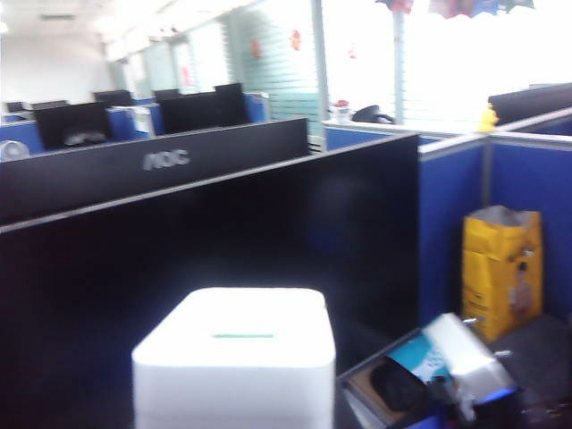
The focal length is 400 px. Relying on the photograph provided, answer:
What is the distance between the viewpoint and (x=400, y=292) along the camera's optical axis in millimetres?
675

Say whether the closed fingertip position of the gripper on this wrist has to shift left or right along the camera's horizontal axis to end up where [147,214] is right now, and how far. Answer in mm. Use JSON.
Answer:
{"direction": "left", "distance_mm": 136}

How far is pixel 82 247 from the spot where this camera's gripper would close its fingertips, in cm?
33.9

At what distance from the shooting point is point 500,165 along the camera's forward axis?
0.894 metres

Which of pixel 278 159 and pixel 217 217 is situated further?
pixel 278 159

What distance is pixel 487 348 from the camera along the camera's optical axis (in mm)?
262

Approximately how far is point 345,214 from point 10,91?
556.9cm

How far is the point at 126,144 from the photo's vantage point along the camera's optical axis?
2.148ft

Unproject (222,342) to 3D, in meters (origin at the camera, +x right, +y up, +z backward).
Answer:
(-0.011, -0.020, -0.063)

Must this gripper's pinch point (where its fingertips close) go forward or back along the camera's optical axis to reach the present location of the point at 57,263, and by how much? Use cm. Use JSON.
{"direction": "forward", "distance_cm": 27.5}

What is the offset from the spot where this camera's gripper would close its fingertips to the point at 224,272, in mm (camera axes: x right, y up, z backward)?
(-71, -28, -376)

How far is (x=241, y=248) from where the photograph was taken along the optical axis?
0.477 metres

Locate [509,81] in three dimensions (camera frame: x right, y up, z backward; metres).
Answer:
(1.239, 0.766, -2.337)

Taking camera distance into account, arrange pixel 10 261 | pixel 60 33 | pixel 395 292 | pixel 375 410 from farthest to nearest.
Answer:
pixel 60 33
pixel 375 410
pixel 395 292
pixel 10 261

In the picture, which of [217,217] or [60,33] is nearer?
[217,217]

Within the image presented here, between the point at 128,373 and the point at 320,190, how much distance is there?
0.999ft

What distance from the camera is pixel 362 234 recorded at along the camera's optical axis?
592 millimetres

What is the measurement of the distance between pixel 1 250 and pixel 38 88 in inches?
219.51

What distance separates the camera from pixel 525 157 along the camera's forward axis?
84.5 cm

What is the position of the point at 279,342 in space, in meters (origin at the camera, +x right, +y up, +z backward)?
(-0.002, -0.020, -0.064)

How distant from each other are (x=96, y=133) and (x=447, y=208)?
3.265 meters

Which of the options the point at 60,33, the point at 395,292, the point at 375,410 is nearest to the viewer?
the point at 395,292

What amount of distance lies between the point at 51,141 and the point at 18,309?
11.216ft

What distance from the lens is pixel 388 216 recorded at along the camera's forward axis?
2.014 ft

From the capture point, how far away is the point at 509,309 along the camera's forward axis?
827 mm

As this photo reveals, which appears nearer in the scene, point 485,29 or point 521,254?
point 521,254

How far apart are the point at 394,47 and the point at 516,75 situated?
780mm
